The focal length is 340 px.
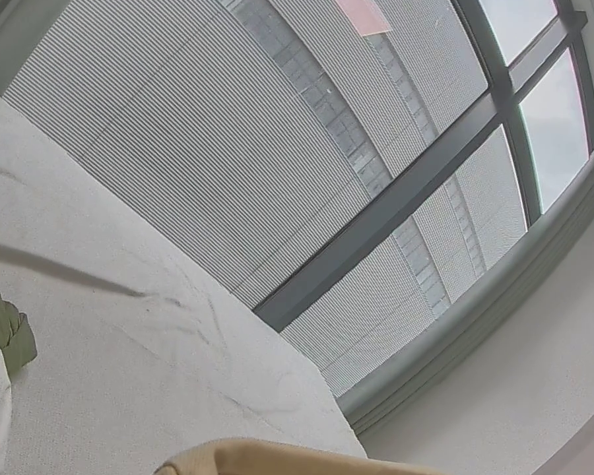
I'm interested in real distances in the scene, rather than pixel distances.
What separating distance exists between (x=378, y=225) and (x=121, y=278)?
1178 mm

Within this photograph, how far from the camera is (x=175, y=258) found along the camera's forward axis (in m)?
0.949

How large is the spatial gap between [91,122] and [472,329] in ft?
6.805

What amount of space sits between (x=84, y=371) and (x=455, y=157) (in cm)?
162.3

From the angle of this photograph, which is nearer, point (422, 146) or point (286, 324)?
point (286, 324)

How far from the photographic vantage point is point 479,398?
178.2 centimetres

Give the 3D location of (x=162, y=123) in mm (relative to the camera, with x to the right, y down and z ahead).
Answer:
(-433, -403, 1090)

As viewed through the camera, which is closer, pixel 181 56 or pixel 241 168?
pixel 181 56

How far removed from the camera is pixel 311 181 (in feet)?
4.731

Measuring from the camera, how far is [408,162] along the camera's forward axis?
64.28 inches

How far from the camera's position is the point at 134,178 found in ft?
3.607

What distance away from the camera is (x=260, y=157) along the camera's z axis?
1303 mm

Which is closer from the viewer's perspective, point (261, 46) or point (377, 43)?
point (261, 46)

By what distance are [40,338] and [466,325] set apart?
197.5cm

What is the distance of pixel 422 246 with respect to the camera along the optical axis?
171.8 cm

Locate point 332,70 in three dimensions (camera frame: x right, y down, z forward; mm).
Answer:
(157, -636, 1311)

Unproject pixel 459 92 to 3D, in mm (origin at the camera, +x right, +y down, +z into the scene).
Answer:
(796, -697, 1619)

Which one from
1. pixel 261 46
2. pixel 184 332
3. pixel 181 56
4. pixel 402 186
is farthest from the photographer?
pixel 402 186

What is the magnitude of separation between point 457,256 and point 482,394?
778 mm

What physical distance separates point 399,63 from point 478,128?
466 mm

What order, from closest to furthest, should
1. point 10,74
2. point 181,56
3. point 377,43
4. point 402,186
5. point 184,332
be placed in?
1. point 184,332
2. point 10,74
3. point 181,56
4. point 377,43
5. point 402,186

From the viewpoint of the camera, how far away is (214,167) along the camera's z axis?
1233 millimetres

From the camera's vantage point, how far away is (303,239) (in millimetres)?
1527
